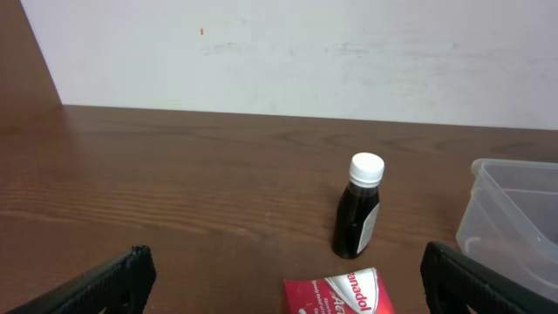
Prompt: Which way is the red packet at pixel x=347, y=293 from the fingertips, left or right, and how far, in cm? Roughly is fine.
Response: From here, 5 cm to the right.

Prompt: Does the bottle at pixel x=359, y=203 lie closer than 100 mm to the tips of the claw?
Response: Nope.

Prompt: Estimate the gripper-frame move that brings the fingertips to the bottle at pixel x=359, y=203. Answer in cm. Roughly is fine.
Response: In gripper coordinates, the offset from the fingertips to the bottle at pixel x=359, y=203 is 7 cm to the right, 8 cm down and 15 cm forward.

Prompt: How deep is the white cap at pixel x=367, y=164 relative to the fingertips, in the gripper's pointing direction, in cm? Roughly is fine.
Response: Something like 16 cm.

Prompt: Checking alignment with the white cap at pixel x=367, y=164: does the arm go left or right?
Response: Looks like right.

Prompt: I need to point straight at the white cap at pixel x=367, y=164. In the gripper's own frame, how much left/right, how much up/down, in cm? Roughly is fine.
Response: It's 8 cm to the right and 5 cm down.

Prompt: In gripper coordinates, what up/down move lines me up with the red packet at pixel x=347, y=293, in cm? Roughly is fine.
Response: It's 13 cm down.

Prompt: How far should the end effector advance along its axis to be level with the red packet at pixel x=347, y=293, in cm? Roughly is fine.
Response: Approximately 9 cm.

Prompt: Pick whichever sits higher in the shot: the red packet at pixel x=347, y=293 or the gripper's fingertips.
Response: In the shot, the gripper's fingertips appear higher than the red packet at pixel x=347, y=293.

